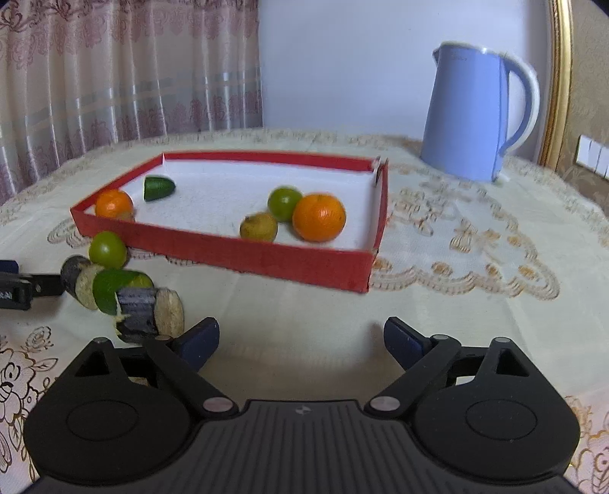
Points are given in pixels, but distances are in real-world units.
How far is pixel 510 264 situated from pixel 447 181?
201 mm

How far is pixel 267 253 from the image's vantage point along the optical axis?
186mm

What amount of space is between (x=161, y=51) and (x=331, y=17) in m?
0.67

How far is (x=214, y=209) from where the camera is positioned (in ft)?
0.94

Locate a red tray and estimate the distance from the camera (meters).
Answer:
[236, 251], 0.192 meters

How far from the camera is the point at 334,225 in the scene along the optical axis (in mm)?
220

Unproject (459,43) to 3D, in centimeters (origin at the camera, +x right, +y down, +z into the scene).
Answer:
(24.3, -32.3, 29.9)

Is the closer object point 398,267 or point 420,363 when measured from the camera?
point 420,363

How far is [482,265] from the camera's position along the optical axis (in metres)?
0.21

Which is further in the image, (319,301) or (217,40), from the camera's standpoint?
(217,40)

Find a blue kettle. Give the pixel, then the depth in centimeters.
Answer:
(476,114), 34.1 centimeters

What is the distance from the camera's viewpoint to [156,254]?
0.738ft

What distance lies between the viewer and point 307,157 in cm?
33.1

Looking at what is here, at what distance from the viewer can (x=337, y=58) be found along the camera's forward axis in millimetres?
944

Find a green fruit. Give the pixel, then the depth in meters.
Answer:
(107, 249), 0.191 meters

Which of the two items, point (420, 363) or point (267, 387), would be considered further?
point (267, 387)

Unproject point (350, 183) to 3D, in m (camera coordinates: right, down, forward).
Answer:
(0.057, -0.082, 0.326)

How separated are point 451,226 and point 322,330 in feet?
0.61

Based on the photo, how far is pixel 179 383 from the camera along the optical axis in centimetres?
6.3

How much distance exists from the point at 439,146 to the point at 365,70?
73.9 centimetres
